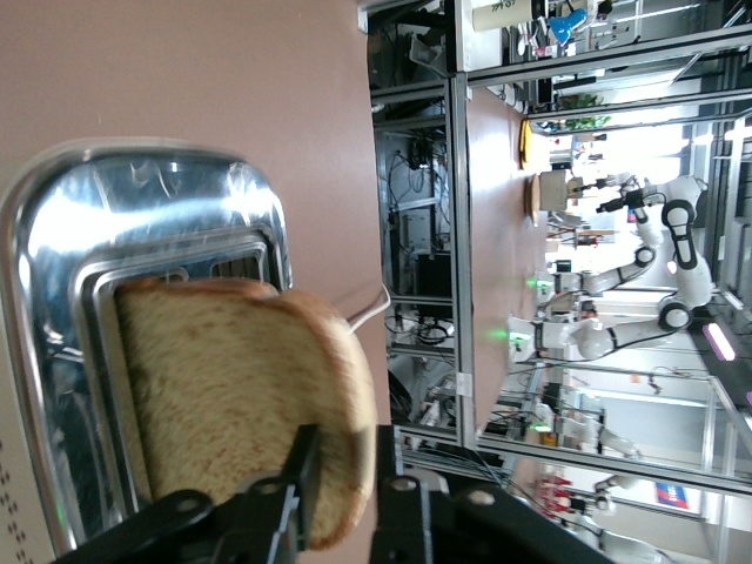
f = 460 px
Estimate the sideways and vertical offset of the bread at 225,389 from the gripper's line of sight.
left 4.7 centimetres; up 1.9 centimetres
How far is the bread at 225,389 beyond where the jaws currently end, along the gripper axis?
roughly 1.1 centimetres
